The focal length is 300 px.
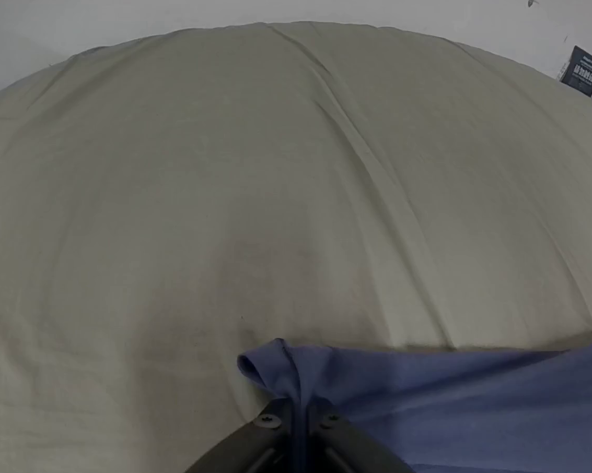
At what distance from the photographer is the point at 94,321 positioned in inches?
4.72

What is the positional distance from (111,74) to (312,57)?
272mm

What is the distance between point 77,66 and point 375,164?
0.572 metres

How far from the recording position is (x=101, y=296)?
0.128m

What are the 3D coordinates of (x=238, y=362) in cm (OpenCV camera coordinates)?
(-2.3, 5.0, 11.1)

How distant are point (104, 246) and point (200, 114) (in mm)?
138

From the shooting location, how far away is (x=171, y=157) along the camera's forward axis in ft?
0.634

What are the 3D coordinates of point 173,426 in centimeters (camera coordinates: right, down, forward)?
(-5.0, 7.4, 9.5)

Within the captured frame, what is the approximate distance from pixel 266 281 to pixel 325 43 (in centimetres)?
37.9

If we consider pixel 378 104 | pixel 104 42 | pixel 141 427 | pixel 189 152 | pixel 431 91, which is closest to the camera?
pixel 141 427

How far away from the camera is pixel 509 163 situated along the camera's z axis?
0.681 ft

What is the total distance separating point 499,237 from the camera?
15.6cm

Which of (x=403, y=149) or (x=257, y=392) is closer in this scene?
(x=257, y=392)

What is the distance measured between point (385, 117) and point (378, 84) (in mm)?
72

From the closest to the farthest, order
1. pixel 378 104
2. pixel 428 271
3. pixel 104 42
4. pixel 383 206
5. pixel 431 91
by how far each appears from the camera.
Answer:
pixel 428 271 → pixel 383 206 → pixel 378 104 → pixel 431 91 → pixel 104 42

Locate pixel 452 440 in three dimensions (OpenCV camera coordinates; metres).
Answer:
(0.066, 0.083, 0.092)

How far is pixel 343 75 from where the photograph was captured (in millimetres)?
284

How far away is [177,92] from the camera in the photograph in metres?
0.261

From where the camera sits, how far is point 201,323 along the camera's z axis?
12.2 centimetres

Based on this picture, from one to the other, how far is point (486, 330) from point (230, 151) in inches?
7.37

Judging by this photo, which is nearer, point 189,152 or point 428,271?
point 428,271

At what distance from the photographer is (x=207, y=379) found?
10.7 centimetres

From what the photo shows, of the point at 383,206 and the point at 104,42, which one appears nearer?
the point at 383,206
